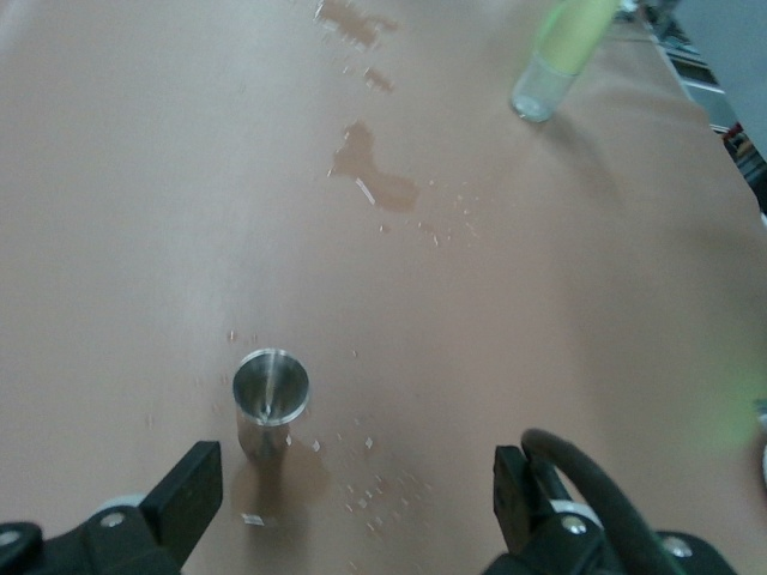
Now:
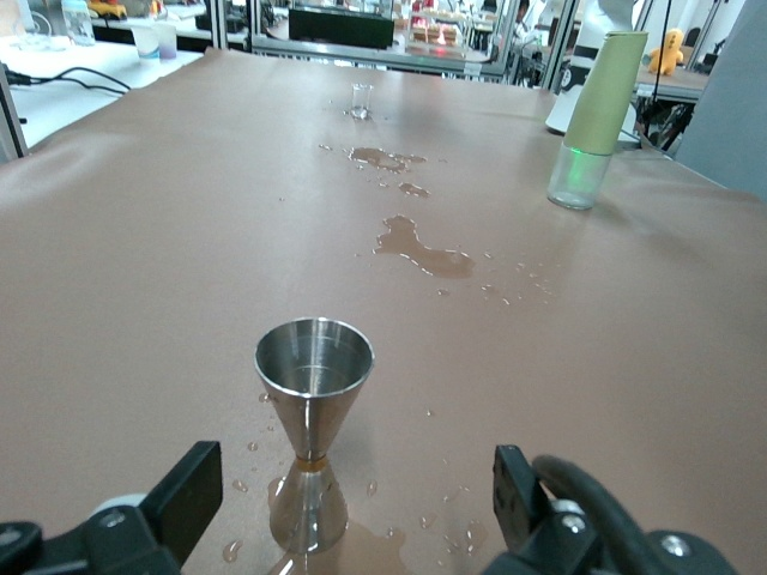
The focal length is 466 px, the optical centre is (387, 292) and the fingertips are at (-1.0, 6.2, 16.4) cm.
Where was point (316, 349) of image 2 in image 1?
[273, 375]
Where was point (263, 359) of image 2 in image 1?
[235, 392]
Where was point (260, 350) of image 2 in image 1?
[233, 386]
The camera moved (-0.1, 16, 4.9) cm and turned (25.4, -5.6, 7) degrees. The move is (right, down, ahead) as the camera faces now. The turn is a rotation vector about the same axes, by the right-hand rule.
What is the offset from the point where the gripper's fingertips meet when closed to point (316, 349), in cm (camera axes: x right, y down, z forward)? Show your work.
Same point in image 1: (273, 375)
Lens distortion: small
With the camera's turn undone = (273, 375) rotated by (-25.4, 5.6, -7) degrees = (329, 634)
Shift in y = 634 − 349 = 285 px
Pixels from centre = 634 − 292 = 342 px
Depth = (focal length × move down − pixels from centre × move ahead) ÷ shift = (466 × 16 − 342 × 4.9) ÷ 285 = (7456 − 1675.8) ÷ 285 = 5780.2 ÷ 285 = 20.3 cm
Right of the camera = (x − centre x) × depth ÷ focal length = (316 − 387) × 20.3 ÷ 466 = -3.1 cm
Down from the camera = (y − centre y) × depth ÷ focal length = (349 − 292) × 20.3 ÷ 466 = 2.5 cm
From the fingertips = (right, down, depth) − fingertips = (-3.1, 2.5, 20.3) − (-1.0, 6.2, 16.4) = (-2.1, -3.7, 3.9) cm
Would the fingertips close on that exact spot? no
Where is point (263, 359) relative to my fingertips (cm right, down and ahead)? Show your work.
Same point in image 1: (235, 392)
Lens distortion: small
With the camera's turn undone = (235, 392) rotated by (-25.4, 5.6, -7) degrees = (285, 663)
Shift in y = 663 − 359 = 304 px
Pixels from centre = 663 − 292 = 371 px
Depth = (focal length × move down − pixels from centre × move ahead) ÷ shift = (466 × 16 − 371 × 4.9) ÷ 304 = (7456 − 1817.9) ÷ 304 = 5638.1 ÷ 304 = 18.5 cm
Right of the camera = (x − centre x) × depth ÷ focal length = (263 − 387) × 18.5 ÷ 466 = -4.9 cm
Down from the camera = (y − centre y) × depth ÷ focal length = (359 − 292) × 18.5 ÷ 466 = 2.7 cm
From the fingertips = (right, down, depth) − fingertips = (-4.9, 2.7, 18.5) − (-1.0, 6.2, 16.4) = (-3.9, -3.5, 2.1) cm
Would the fingertips close on that exact spot? no
